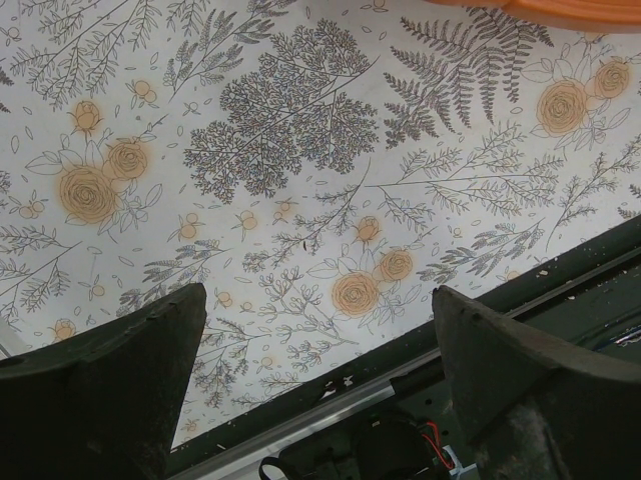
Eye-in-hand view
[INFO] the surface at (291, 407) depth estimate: 36.8 centimetres
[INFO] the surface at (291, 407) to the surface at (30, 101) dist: 32.4 centimetres
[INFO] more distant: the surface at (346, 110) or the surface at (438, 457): the surface at (438, 457)
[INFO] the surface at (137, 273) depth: 30.8 centimetres
